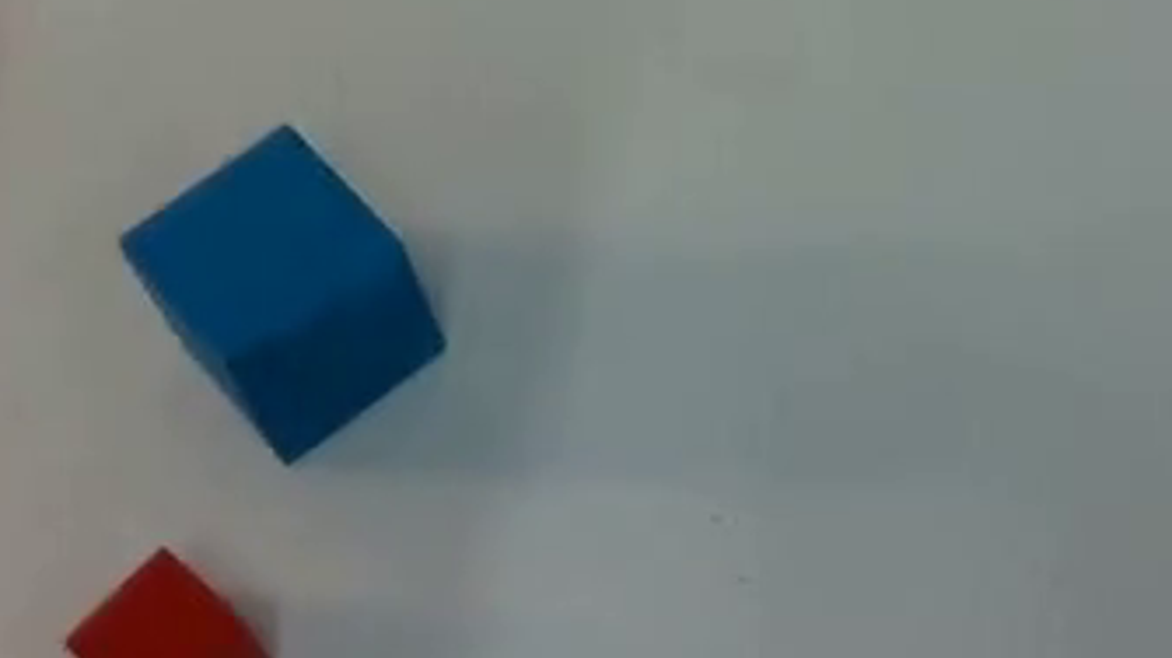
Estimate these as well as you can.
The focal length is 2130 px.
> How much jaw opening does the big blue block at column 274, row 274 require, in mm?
50 mm
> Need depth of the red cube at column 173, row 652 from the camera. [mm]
468 mm
